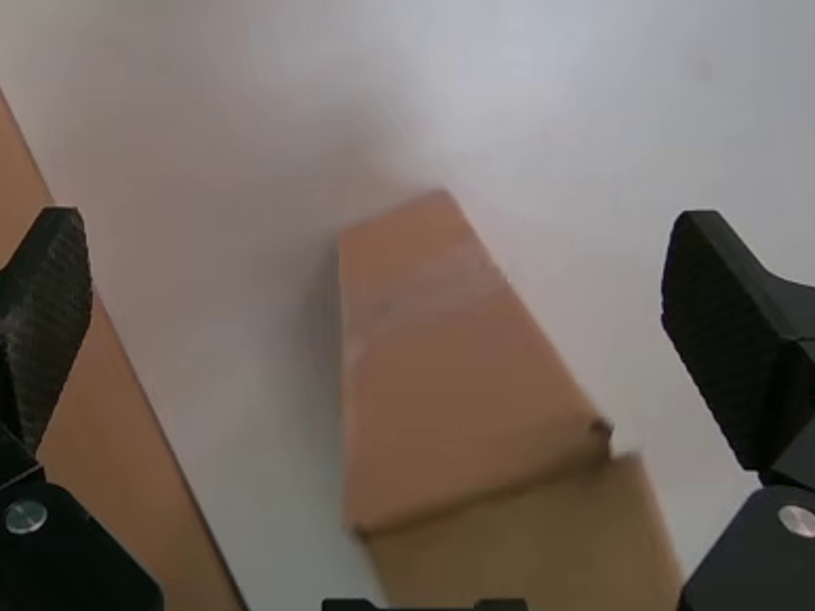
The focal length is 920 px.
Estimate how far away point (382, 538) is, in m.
0.16
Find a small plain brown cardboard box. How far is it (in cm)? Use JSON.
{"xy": [498, 513], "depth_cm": 15.7}
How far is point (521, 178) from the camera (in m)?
0.40
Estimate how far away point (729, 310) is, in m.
0.14
